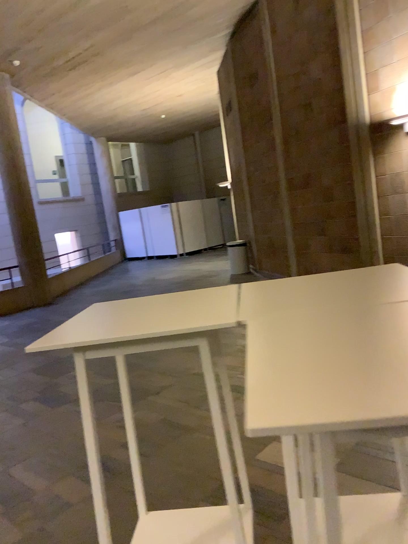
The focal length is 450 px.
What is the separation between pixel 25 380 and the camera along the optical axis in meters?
4.61

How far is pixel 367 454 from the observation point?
2443 millimetres

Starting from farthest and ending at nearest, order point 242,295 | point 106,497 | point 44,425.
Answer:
point 44,425
point 106,497
point 242,295

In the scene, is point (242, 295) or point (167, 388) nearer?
point (242, 295)

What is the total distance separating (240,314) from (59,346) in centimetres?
53

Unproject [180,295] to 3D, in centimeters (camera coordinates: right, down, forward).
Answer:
(-8, 11, 164)

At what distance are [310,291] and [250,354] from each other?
1.86 feet

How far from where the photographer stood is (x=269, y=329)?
106 cm

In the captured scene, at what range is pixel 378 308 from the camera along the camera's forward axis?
1.11m

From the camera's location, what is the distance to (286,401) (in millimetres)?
672

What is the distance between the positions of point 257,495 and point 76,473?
116cm

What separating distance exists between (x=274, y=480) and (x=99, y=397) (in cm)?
220

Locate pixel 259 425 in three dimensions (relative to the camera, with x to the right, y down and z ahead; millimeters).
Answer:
(77, 219, 621)

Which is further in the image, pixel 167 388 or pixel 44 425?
pixel 167 388

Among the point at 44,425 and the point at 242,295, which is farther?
the point at 44,425

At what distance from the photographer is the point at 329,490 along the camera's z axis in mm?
764

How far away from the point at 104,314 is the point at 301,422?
3.31ft

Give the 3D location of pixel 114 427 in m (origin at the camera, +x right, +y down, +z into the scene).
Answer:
(-0.65, 1.18, 3.32)

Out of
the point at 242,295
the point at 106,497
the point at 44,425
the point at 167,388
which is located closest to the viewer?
the point at 242,295

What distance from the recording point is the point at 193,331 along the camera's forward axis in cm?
126

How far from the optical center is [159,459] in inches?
110

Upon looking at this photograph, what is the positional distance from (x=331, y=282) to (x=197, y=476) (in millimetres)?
1644

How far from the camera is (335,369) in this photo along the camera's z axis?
0.76 meters
